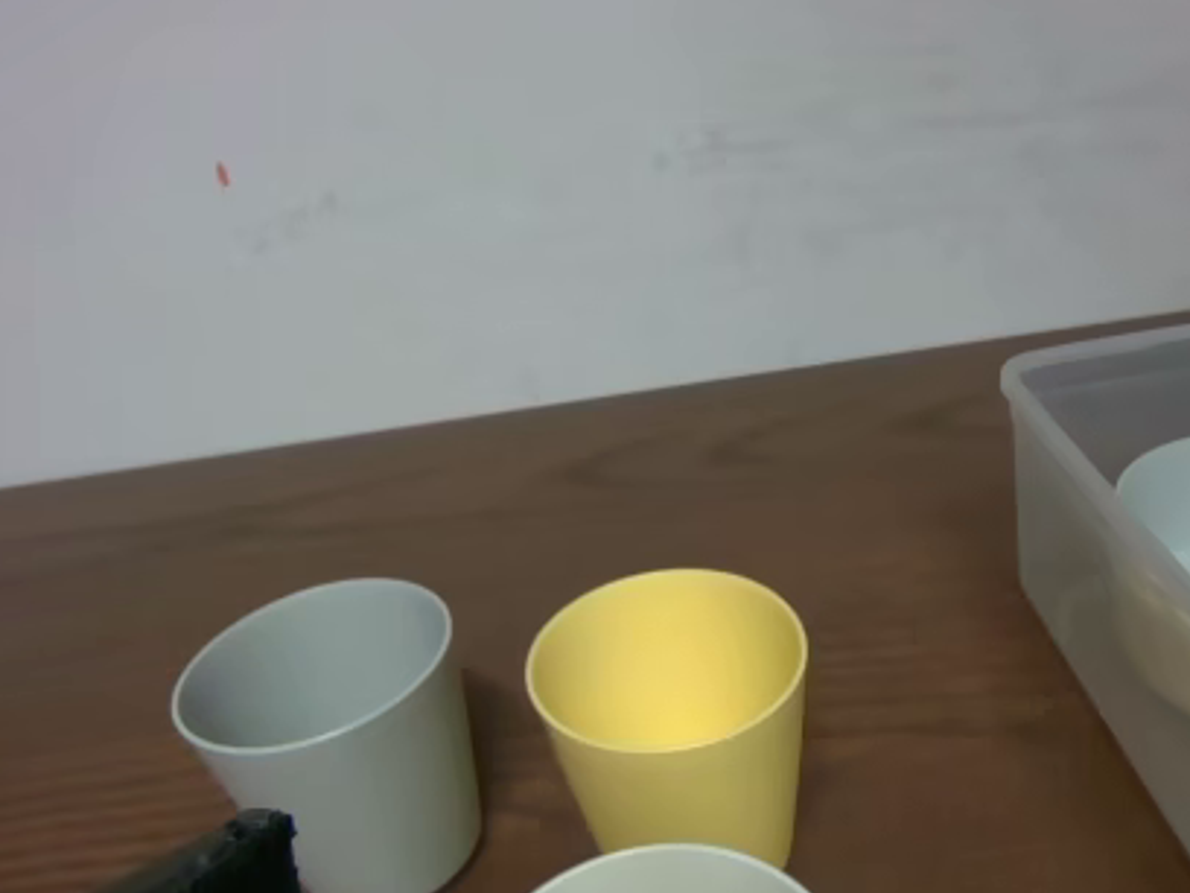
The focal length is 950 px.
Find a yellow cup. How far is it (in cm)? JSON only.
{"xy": [663, 666], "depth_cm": 30.0}
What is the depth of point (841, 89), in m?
0.517
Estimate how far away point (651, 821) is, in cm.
24.7
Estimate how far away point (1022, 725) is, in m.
0.334
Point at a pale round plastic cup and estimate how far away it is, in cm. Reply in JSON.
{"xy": [366, 766], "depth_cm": 25.3}
